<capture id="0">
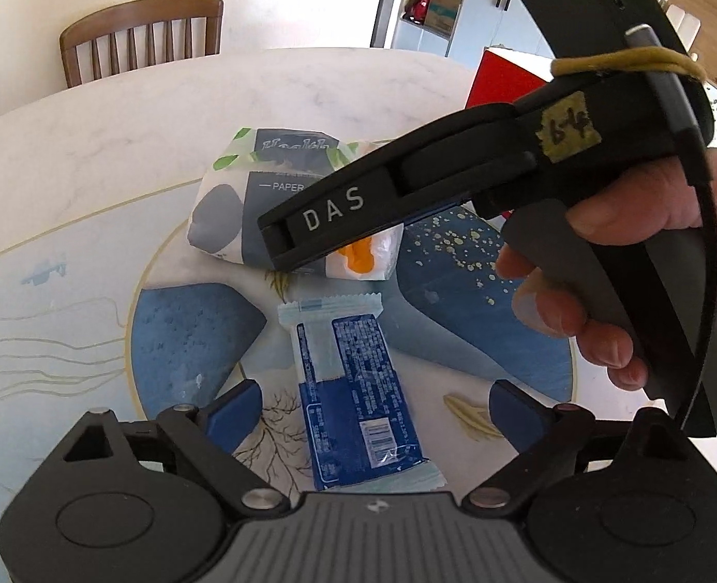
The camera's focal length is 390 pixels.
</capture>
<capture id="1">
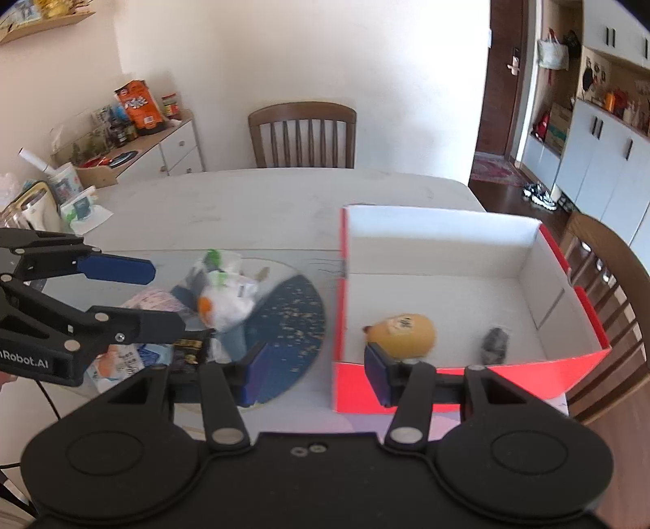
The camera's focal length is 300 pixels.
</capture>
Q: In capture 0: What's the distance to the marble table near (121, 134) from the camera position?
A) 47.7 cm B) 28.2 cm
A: B)
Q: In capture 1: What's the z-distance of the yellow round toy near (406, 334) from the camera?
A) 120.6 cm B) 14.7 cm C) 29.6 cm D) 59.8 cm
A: C)
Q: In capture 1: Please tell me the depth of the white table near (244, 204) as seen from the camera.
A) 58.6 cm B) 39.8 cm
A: A)
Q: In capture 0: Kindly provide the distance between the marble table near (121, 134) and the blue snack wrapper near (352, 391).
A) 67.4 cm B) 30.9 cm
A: B)
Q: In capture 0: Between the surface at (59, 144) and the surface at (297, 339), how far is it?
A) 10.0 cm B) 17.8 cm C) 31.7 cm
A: C)
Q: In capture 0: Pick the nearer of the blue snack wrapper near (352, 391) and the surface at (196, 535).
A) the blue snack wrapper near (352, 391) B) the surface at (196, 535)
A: B)
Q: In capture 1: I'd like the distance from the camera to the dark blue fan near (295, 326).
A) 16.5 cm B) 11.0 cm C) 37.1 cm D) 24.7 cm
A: C)
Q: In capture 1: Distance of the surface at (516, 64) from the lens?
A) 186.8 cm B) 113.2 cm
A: A)
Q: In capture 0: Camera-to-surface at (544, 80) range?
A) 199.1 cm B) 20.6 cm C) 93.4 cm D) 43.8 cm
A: B)
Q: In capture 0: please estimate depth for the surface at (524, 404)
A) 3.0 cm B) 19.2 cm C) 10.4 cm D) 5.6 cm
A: C)
